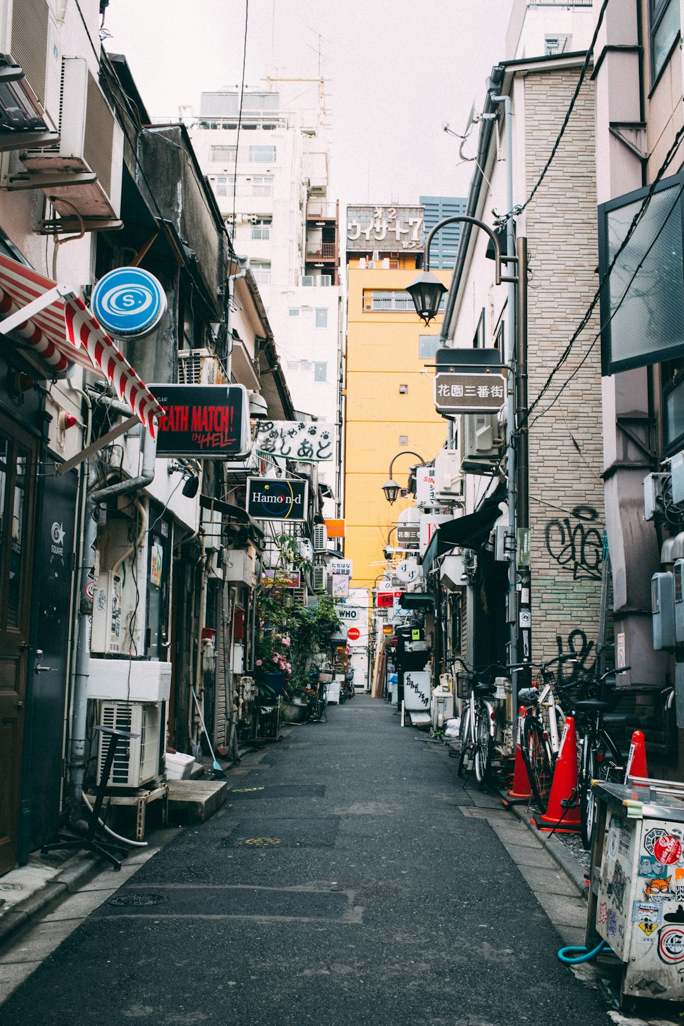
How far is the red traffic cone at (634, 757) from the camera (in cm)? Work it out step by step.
Edges: (637, 730), (637, 776)
True size ~ 31.5 cm
Apparent size = 776 - 730 = 46 px
Focal length ~ 940 px
Depth = focal length * true size / apparent size = 940 * 31.5 / 46 = 643.7 cm
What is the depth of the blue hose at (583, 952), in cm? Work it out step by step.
Edges: (558, 958), (611, 947)
True size ~ 28.2 cm
Apparent size = sqrt((611 - 558)**2 + (958 - 947)**2) = 54 px
Depth = focal length * true size / apparent size = 940 * 28.2 / 54 = 490.9 cm
